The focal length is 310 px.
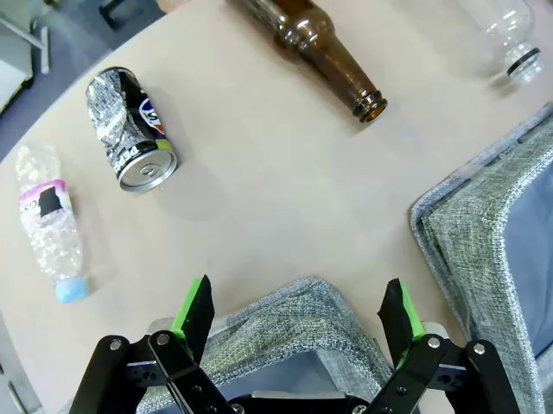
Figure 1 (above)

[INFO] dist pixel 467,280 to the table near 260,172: 169 mm
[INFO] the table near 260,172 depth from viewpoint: 247 mm
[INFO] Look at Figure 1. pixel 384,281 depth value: 226 mm
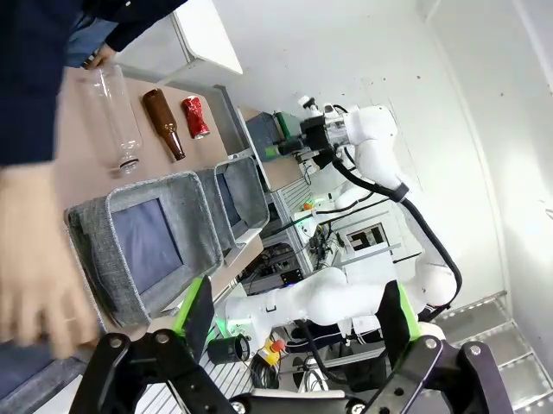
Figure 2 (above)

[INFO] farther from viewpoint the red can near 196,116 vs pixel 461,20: pixel 461,20
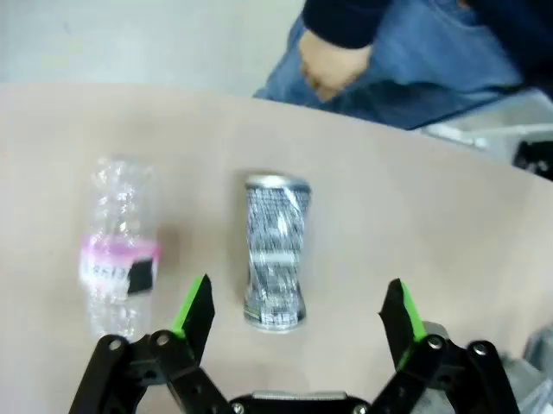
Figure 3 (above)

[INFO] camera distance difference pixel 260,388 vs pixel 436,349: 185 mm
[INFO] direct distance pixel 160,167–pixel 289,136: 112 mm
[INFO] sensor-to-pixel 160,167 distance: 240 mm
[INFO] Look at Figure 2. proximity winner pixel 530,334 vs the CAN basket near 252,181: the CAN basket near 252,181
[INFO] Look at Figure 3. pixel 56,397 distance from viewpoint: 218 mm
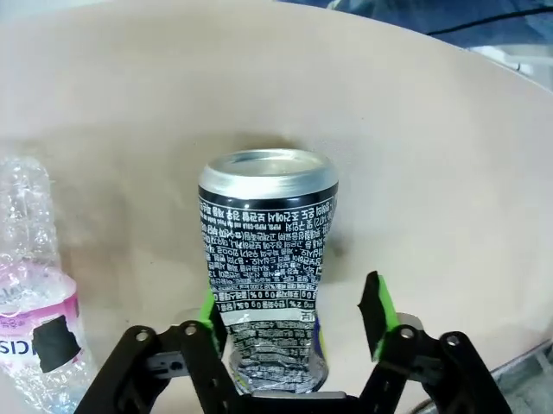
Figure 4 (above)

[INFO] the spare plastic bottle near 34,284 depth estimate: 105 mm
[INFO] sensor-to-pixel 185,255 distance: 147 mm
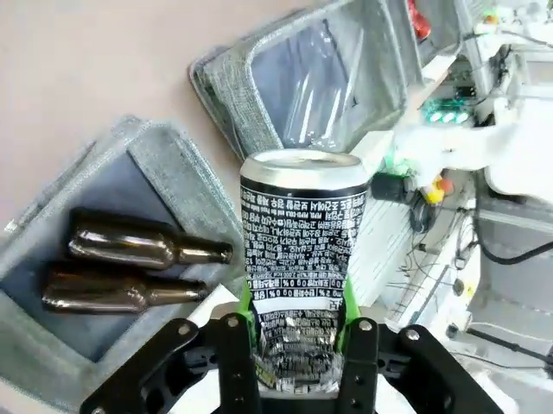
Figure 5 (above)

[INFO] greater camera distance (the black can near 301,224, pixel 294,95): pixel 294,95
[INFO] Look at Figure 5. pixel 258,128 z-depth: 311 mm
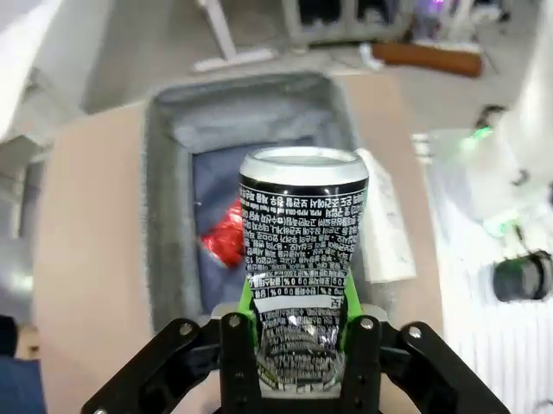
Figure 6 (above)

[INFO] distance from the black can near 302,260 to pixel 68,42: 2122 mm
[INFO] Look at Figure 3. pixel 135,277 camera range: 200 mm
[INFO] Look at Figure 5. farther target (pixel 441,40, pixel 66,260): pixel 441,40
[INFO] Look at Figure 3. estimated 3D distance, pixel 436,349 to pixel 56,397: 335 mm
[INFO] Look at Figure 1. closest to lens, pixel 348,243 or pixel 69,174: pixel 348,243
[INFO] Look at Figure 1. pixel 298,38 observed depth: 216 mm
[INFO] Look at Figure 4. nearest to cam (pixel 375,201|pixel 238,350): pixel 238,350
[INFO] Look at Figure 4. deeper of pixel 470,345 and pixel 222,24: pixel 222,24
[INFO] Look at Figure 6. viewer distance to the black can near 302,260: 108 mm
